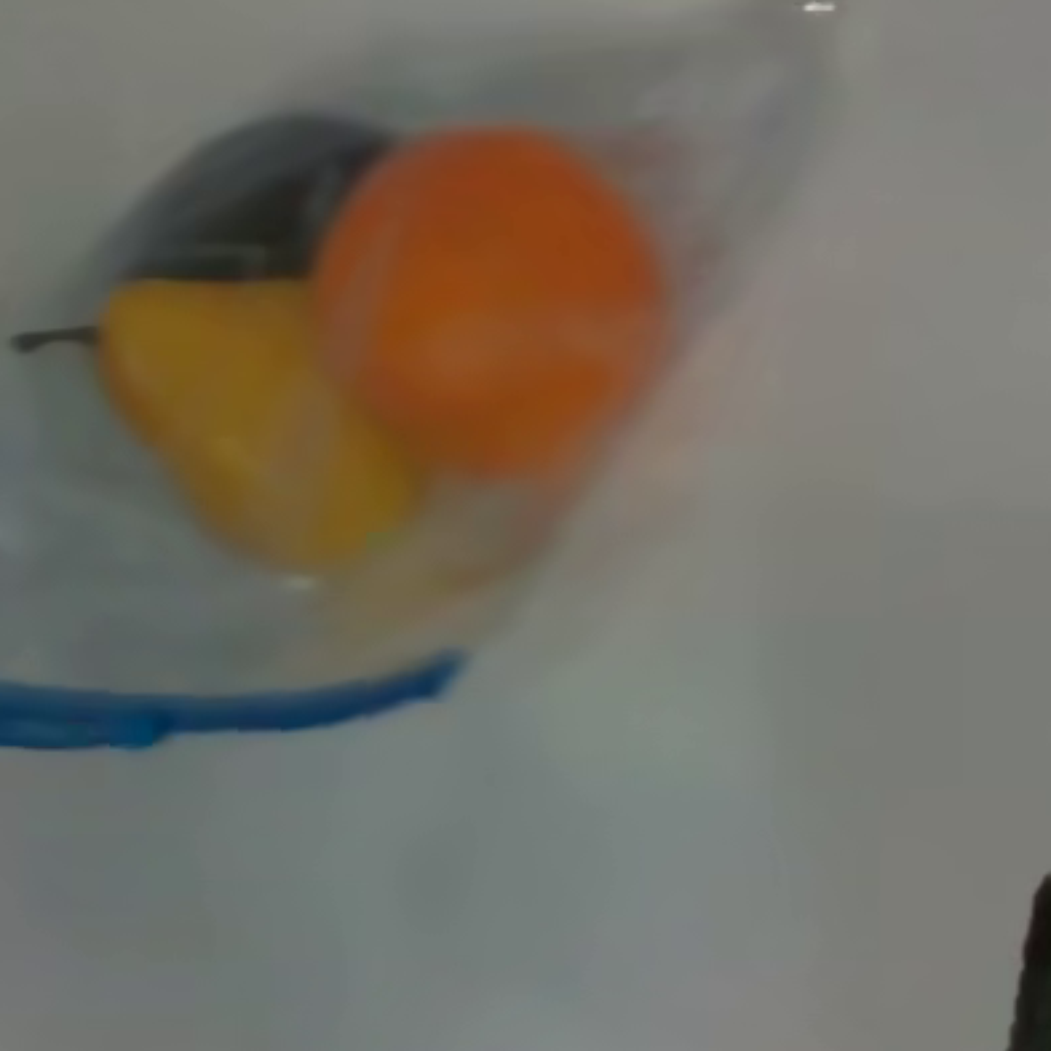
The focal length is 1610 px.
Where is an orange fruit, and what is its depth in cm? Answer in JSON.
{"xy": [488, 282], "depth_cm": 32.5}
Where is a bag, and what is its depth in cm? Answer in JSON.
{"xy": [255, 466], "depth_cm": 36.8}
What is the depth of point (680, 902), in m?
0.331
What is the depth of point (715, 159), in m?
0.354
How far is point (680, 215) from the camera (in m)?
0.357
